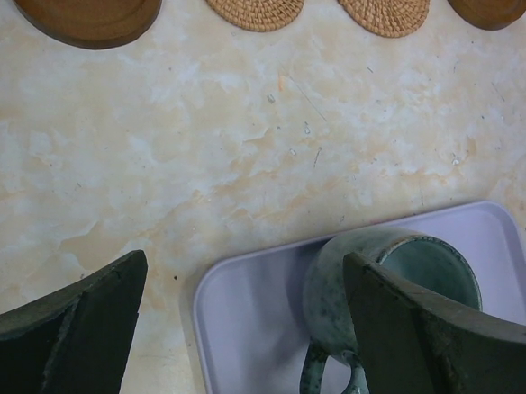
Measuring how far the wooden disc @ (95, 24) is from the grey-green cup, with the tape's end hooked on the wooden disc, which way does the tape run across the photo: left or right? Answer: right
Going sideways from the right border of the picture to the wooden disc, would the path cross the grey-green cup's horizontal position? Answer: yes
